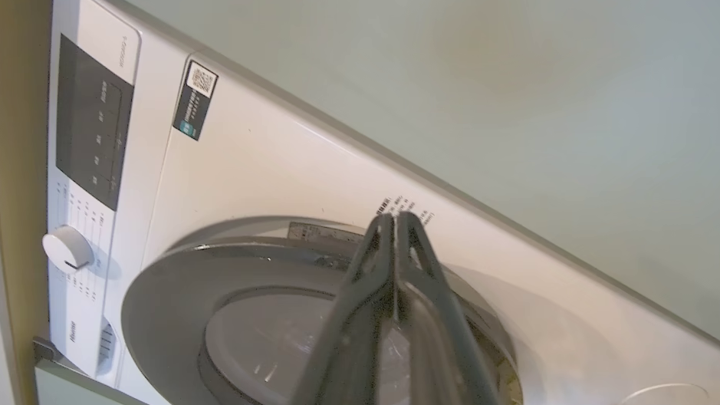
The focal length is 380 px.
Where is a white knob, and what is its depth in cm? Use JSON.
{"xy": [66, 250], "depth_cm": 39.9}
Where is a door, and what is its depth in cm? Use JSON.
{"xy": [169, 299], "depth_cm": 40.5}
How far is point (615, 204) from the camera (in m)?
0.31
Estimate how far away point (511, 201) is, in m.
0.31
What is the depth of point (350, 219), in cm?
34.0
